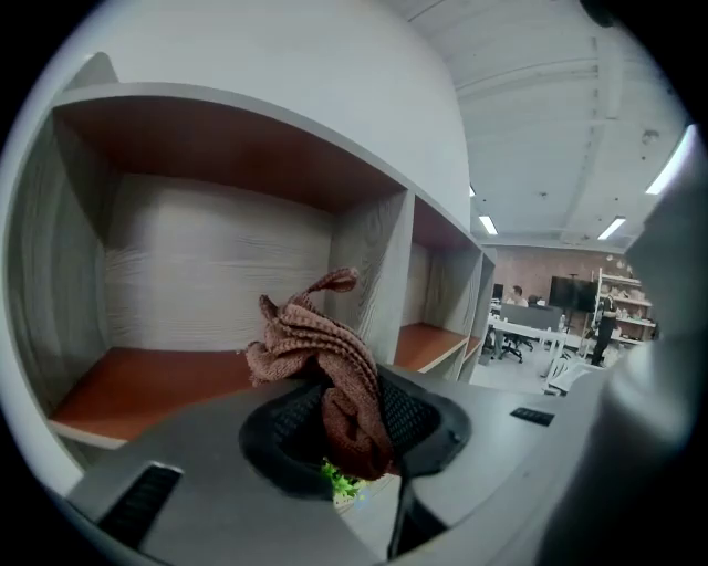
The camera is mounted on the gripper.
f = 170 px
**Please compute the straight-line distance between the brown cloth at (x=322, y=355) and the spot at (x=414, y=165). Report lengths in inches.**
Somewhere around 18.7 inches.

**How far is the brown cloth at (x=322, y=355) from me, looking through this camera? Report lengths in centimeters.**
It's 8.7 centimeters away.

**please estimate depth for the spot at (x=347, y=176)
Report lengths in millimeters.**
Roughly 138 millimeters.

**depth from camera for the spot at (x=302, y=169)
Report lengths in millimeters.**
Around 132 millimeters.

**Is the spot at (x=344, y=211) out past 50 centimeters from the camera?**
no

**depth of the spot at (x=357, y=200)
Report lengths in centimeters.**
18.9 centimeters.

